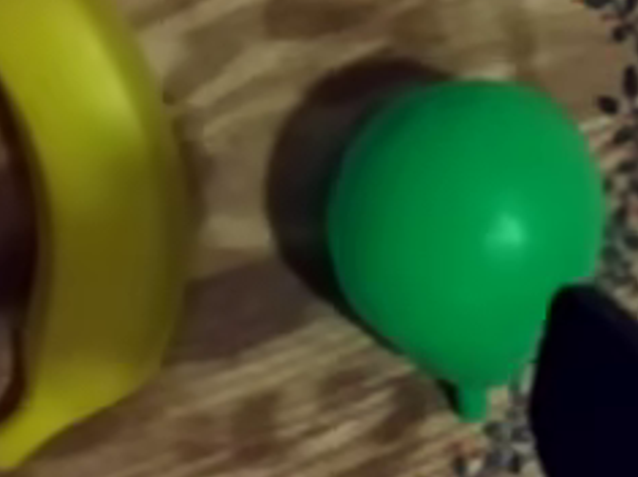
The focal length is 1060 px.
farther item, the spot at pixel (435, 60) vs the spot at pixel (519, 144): The spot at pixel (435, 60)
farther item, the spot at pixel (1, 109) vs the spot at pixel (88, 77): The spot at pixel (1, 109)
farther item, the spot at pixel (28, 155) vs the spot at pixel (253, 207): The spot at pixel (253, 207)
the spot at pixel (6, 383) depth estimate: 26.1 centimetres
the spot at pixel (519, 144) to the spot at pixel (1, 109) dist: 12.5 centimetres
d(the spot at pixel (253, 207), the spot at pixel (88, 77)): 7.3 centimetres
